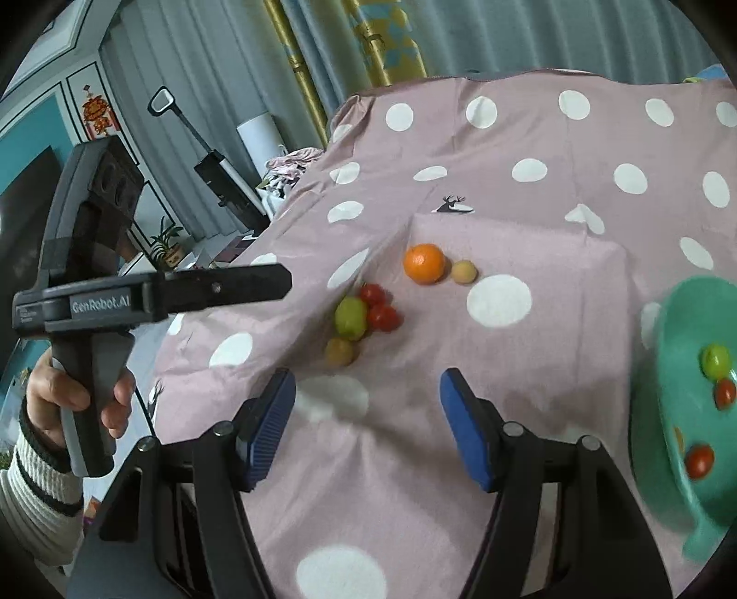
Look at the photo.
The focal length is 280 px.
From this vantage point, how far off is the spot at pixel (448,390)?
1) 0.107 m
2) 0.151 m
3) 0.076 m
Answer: 1)
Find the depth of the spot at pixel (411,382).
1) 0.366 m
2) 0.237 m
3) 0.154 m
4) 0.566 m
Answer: 2)
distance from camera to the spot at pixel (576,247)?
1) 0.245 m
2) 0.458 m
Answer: 1)
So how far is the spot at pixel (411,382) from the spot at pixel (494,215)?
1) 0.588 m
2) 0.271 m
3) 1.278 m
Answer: 2)
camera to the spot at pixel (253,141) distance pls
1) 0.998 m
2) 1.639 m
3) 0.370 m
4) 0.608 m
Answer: 1)
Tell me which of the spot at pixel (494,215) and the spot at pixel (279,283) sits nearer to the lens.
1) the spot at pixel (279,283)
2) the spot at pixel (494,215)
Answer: 1)
